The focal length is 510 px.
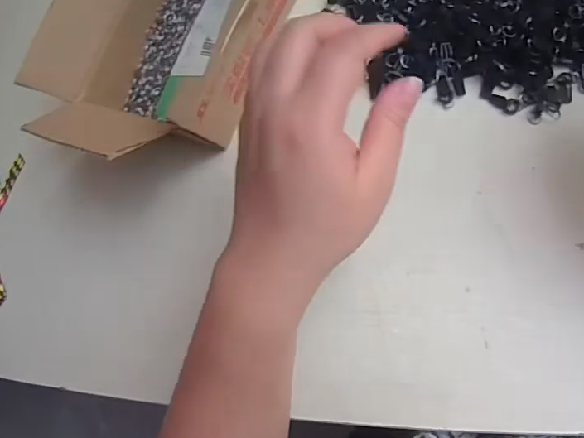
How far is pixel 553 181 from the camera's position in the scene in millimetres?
298

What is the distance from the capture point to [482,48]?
315 mm

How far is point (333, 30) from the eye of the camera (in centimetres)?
21.8

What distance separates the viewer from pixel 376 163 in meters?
0.226

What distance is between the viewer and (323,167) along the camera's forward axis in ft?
0.689

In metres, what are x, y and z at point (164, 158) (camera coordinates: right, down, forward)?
(-0.110, -0.054, 0.426)

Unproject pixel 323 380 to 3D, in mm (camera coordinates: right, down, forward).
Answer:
(19, 109, 338)

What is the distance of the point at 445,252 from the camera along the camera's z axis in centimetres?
32.0

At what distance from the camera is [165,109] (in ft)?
0.977

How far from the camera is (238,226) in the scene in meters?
0.247

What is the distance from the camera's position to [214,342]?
26.1 cm
